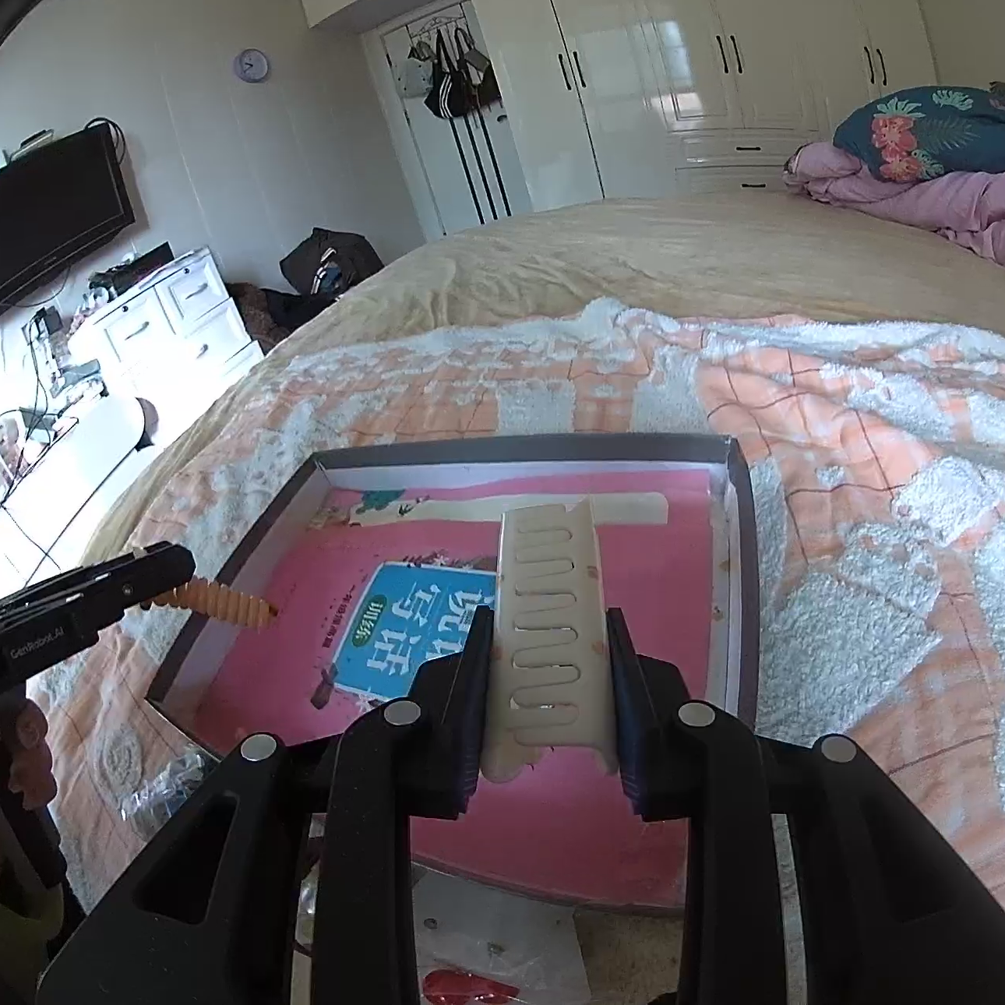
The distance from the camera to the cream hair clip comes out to 10.3 cm.
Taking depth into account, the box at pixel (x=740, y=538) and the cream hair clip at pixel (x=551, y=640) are 14.5 cm apart.
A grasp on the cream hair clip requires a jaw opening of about 2.5 cm.
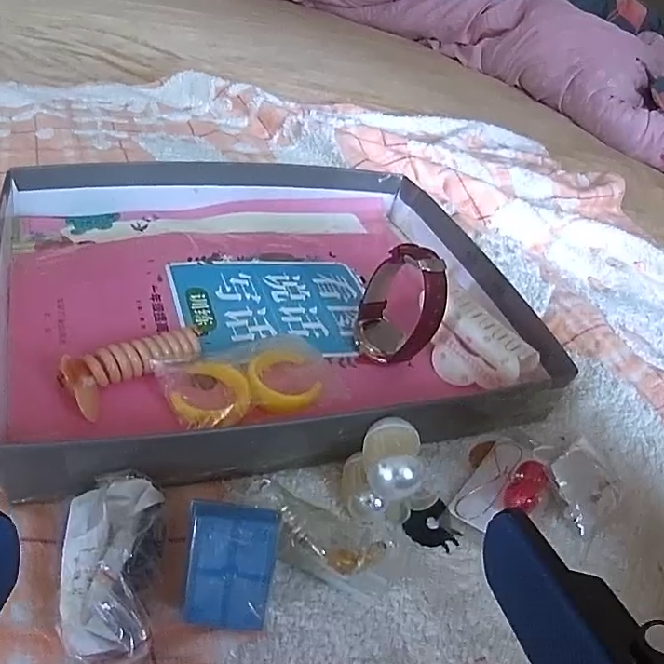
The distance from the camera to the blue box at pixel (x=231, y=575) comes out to 18.5 cm.
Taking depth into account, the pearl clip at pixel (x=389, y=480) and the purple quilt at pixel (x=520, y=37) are 122.2 cm apart.
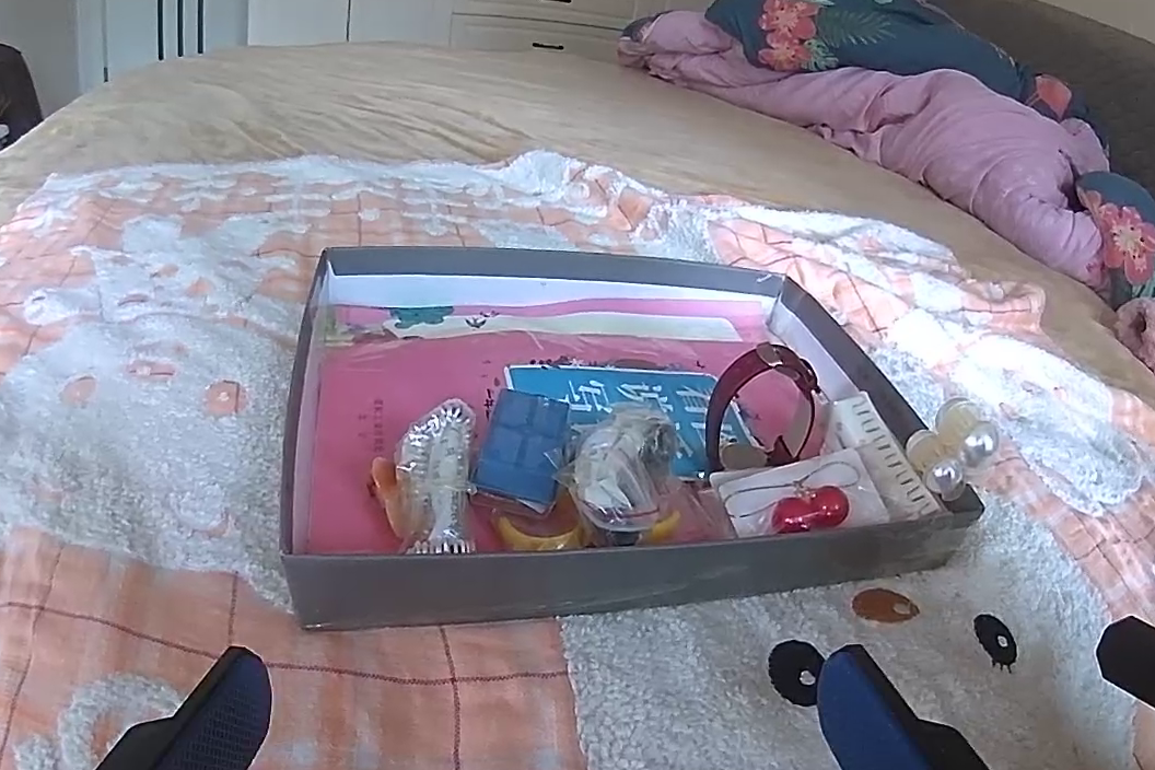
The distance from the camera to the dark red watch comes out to 37.0 cm.
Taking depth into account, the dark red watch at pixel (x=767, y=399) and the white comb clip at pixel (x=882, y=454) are 9.7 cm apart.
